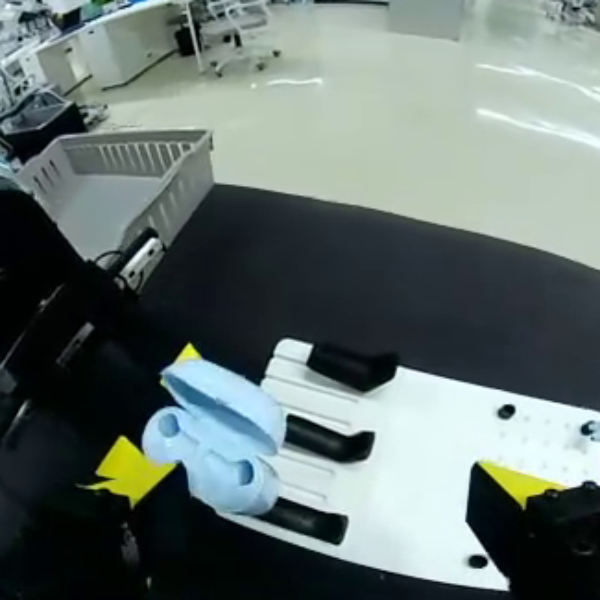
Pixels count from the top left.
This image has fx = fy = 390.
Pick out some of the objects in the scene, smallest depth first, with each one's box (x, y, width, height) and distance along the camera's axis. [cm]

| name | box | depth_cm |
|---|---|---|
| black plastic handle | [258, 498, 91, 47] | 22.9 |
| black plastic handle | [284, 415, 91, 48] | 27.0 |
| black plastic handle | [306, 343, 93, 50] | 29.0 |
| gray plastic basket | [18, 129, 196, 129] | 48.3 |

